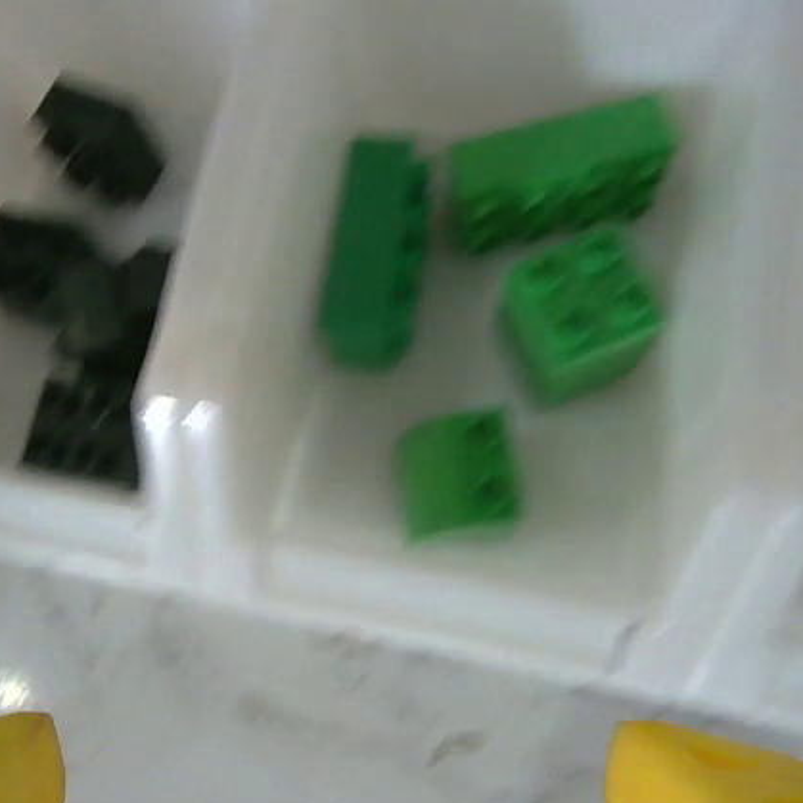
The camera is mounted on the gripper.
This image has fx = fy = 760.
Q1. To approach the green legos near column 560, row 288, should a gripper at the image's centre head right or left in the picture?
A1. Right.

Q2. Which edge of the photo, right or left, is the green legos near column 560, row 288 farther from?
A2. Left.

